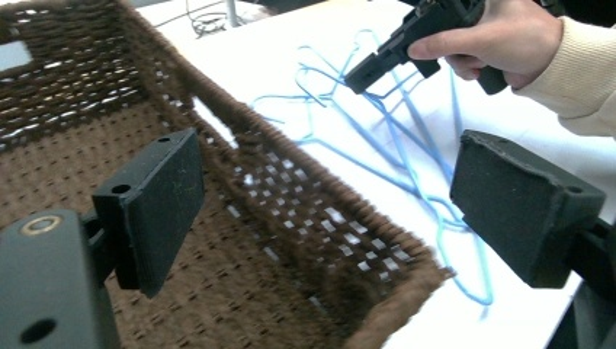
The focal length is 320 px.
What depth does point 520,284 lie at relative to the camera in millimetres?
245

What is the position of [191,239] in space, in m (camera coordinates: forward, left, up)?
(0.254, 0.095, -0.052)

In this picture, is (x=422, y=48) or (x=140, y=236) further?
(x=422, y=48)

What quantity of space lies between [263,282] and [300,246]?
0.054 meters

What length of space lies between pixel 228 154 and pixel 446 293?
0.196 metres

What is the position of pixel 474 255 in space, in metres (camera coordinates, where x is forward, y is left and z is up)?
(0.259, -0.137, -0.066)

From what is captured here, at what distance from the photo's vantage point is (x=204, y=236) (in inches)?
10.13

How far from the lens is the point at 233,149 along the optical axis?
0.791 feet

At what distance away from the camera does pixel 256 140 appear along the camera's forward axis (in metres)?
0.196

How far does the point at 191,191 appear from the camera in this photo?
92mm

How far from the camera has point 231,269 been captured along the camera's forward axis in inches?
9.38

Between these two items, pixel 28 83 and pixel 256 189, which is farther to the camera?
pixel 28 83

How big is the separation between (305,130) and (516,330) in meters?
0.260

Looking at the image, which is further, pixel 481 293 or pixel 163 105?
pixel 163 105

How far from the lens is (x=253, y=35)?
1.842ft

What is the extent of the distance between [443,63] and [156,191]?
1.653 feet

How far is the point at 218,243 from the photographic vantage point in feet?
0.830

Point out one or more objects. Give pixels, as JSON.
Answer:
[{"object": "hangers", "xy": [406, 156]}]
